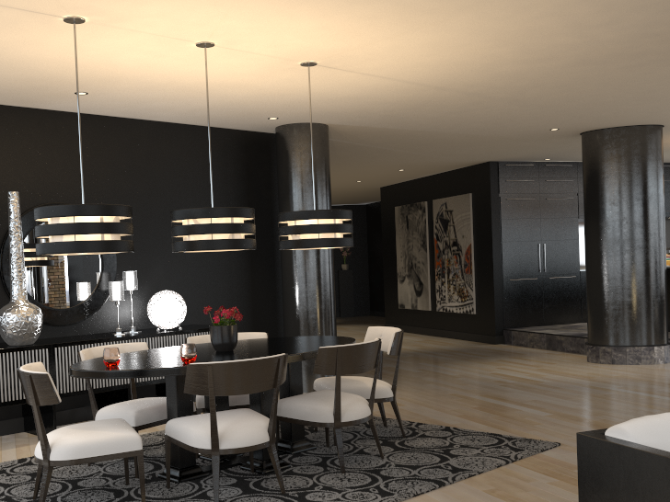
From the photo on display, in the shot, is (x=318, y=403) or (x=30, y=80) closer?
(x=318, y=403)

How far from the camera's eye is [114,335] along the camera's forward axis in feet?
22.7

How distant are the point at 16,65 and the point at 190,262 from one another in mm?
2893

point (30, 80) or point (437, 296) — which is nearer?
point (30, 80)

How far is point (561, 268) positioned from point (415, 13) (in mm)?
8562

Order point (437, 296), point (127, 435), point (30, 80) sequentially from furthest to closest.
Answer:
1. point (437, 296)
2. point (30, 80)
3. point (127, 435)

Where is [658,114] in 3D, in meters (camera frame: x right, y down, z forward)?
(3.40, -1.43, 8.75)

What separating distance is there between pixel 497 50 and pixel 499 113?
2563 millimetres

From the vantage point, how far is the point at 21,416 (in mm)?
6679

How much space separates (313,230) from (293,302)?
9.16 feet

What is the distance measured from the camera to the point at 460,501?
4.32 metres

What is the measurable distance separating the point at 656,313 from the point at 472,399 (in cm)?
315

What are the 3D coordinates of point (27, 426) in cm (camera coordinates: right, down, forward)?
(-256, 146, 662)

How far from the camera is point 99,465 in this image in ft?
17.4

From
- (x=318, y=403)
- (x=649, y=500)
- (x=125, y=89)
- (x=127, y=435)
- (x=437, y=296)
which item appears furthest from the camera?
(x=437, y=296)

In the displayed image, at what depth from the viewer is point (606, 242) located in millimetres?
9541

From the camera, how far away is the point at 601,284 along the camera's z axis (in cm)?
959

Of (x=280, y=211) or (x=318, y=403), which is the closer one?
(x=318, y=403)

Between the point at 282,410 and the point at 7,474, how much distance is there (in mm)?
1845

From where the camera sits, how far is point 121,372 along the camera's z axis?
14.4 feet

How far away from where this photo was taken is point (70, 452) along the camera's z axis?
419cm

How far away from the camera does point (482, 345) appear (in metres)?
12.1

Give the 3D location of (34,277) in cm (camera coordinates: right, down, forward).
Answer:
(-255, 22, 680)
